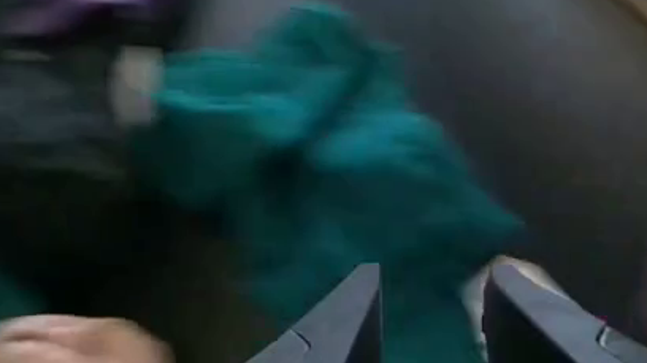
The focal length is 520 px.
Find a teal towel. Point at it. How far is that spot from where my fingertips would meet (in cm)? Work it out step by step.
Where the fingertips would meet: at (436, 286), depth ~ 10.9 cm
Teal towel: at (289, 145), depth ~ 26.3 cm
Forward = object depth - fingertip depth = 26.3 - 10.9 = 15.4 cm
Right of the fingertips ~ -6.0 cm
Down from the fingertips ~ -4.5 cm
Straight-line distance = sqrt(forward**2 + right**2 + down**2) = sqrt(15.4**2 + (-6.0)**2 + (-4.5)**2) = 17.1 cm
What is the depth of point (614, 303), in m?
0.253
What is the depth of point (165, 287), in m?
0.287
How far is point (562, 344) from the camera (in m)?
0.069
